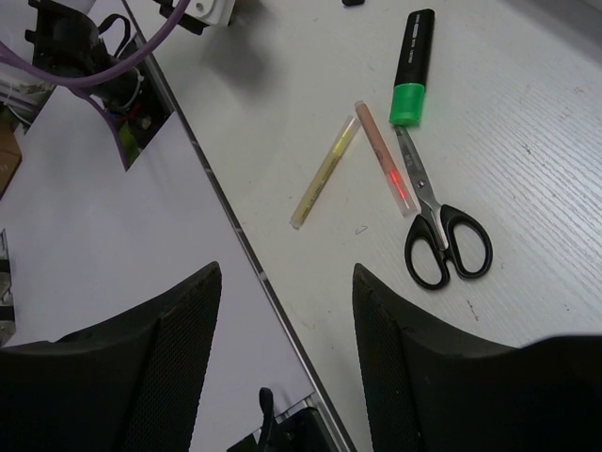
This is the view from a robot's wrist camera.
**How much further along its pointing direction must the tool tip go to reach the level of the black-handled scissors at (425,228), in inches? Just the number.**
4.3

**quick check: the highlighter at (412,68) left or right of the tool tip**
right

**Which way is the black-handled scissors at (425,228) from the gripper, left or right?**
right

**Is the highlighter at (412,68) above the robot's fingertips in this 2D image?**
yes

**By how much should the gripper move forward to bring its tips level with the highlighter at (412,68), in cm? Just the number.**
22.8

